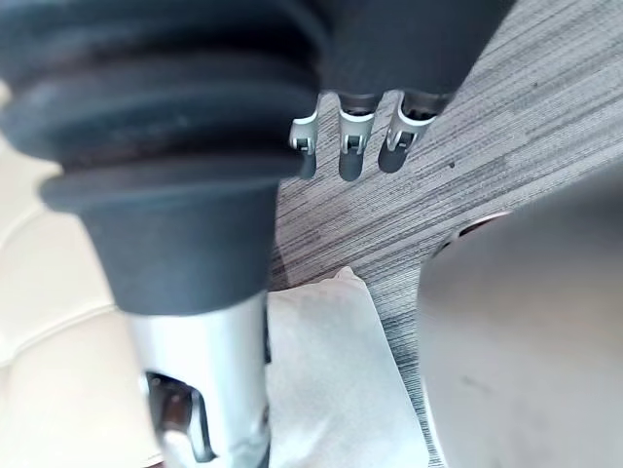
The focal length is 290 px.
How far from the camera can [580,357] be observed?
61 millimetres

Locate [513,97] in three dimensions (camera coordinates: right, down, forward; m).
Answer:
(0.361, -0.251, 0.503)

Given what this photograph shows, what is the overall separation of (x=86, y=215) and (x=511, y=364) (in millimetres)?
96

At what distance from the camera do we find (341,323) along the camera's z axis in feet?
1.401

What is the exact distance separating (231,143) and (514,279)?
2.96 inches

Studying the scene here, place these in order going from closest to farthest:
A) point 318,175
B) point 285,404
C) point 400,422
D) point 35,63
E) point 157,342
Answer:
point 35,63, point 157,342, point 285,404, point 400,422, point 318,175

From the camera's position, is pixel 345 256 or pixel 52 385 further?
pixel 345 256

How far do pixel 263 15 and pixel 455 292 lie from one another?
8.0 cm

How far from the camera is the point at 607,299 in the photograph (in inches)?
2.40

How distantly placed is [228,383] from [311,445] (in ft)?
0.974

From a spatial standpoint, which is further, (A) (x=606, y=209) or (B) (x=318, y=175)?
(B) (x=318, y=175)

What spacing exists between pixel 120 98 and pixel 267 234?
3.6 centimetres

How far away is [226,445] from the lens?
6.7 cm

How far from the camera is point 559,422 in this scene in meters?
0.061

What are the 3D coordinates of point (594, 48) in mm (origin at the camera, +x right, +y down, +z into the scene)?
(469, -316, 457)

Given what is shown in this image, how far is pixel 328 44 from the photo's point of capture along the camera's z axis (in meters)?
0.063

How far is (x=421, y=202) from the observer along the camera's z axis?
54.9 centimetres

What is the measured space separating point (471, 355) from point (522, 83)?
621 millimetres

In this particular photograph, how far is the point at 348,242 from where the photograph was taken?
60.5 centimetres

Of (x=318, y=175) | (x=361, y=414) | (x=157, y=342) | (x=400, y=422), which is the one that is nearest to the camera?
(x=157, y=342)

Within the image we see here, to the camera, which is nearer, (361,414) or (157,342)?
(157,342)

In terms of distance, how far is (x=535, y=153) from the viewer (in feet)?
1.563

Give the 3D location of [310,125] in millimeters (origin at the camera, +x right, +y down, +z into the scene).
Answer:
(3, -56, 139)
